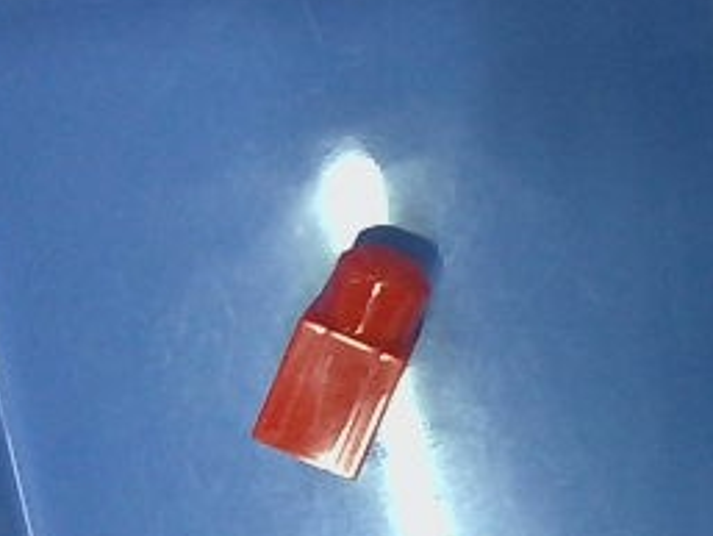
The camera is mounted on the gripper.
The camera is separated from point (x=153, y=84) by 36.2 centimetres.
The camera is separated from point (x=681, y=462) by 36.6 centimetres.
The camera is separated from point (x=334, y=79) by 35.5 centimetres.
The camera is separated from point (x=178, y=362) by 38.0 centimetres.
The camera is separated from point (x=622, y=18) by 34.1 centimetres.
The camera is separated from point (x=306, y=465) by 38.2 centimetres.
